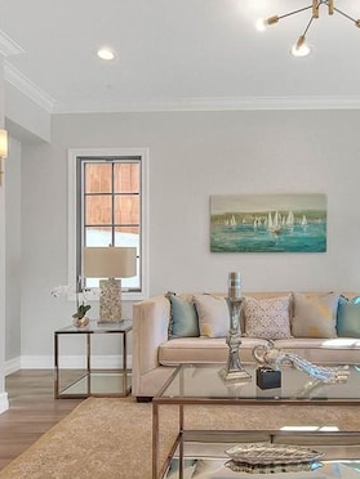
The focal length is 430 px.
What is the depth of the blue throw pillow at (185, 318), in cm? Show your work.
Opposite edges: (182, 295), (182, 338)
Real size ≈ 37.8 cm
Size in pixels = 338 − 295 = 43 px
Depth = focal length × real size / size in pixels = 430 × 37.8 / 43 = 378.0 cm
